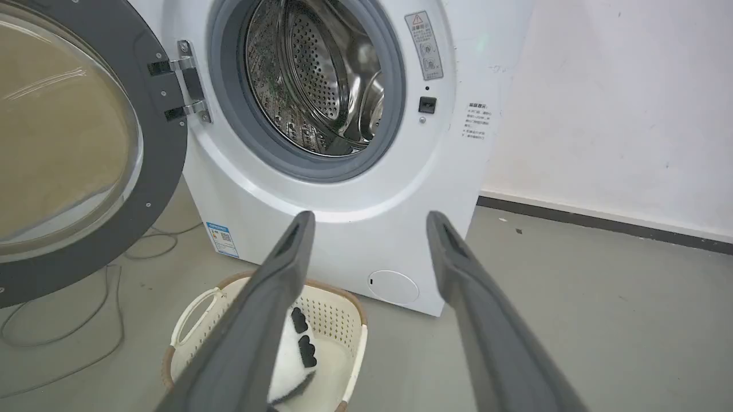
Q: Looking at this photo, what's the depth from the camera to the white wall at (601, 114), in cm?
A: 73.3
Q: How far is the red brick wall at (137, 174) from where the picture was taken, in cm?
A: not in this picture
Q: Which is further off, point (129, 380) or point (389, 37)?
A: point (129, 380)
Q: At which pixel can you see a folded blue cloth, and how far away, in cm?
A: folded blue cloth not found
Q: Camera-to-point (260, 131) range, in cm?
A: 55.0
